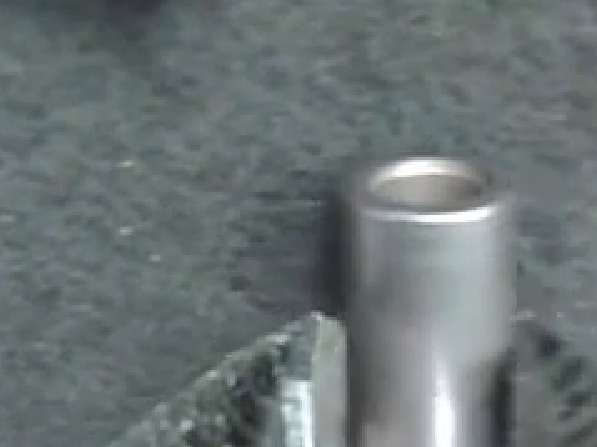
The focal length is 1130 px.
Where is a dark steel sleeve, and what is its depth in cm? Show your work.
Position in the image: (428, 328)
Edges: (348, 335), (515, 335)
Size in the image = 515 - 348 = 167 px
Actual size ~ 1.9 cm
Depth = focal length * actual size / size in the image = 1130 * 1.9 / 167 = 12.9 cm
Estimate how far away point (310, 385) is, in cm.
11.6
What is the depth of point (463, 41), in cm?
13.2
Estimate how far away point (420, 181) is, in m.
0.133
